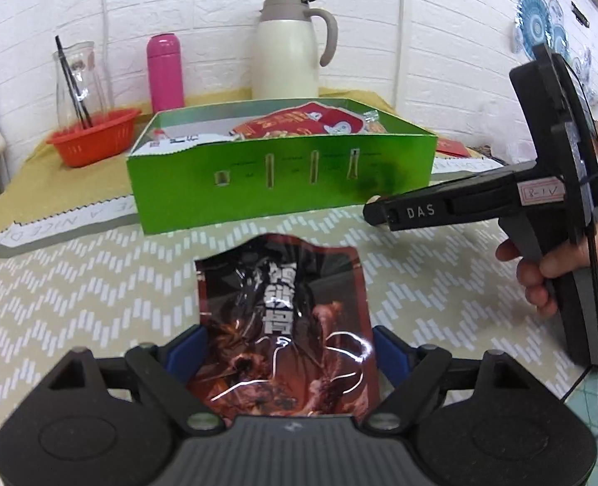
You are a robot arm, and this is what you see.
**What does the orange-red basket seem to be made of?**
Plastic

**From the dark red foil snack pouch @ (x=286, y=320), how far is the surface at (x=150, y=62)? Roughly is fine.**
Approximately 529 millimetres

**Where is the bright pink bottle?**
Behind the green box, next to the large jug

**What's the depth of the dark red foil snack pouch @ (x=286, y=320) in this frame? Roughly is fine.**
Approximately 146 millimetres

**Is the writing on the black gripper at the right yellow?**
No, the letters "DAS" on the black gripper are white.

